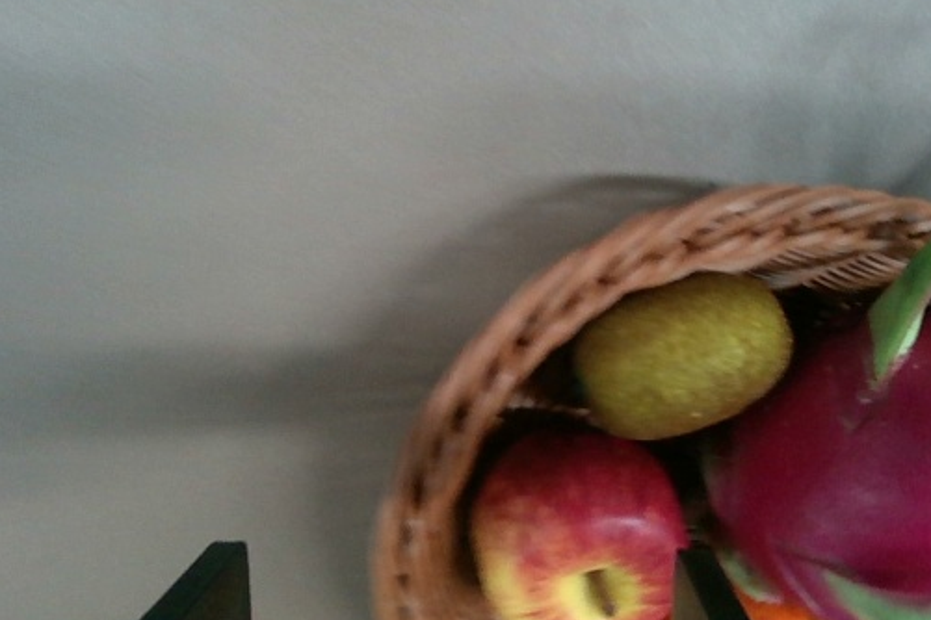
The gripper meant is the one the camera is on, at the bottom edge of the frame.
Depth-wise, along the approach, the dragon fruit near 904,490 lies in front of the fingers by 29 mm.
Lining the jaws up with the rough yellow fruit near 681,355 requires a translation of 60 mm right and 48 mm up.
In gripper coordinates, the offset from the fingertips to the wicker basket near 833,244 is 103 mm right, 79 mm up and 48 mm forward.
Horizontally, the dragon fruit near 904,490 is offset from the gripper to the right.
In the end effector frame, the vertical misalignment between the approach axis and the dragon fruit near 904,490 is 13 mm up.
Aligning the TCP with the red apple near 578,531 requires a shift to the right.
